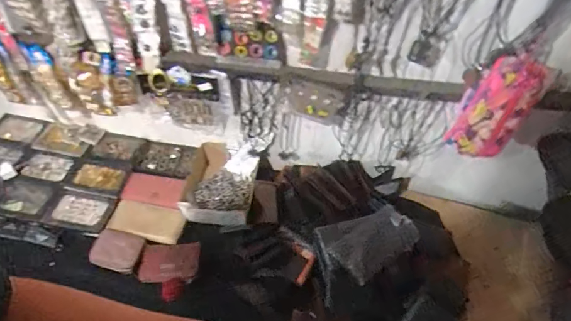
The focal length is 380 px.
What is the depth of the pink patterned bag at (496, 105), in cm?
71.8
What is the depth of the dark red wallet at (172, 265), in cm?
94.1
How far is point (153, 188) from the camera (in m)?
1.044
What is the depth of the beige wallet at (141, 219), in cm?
101.6
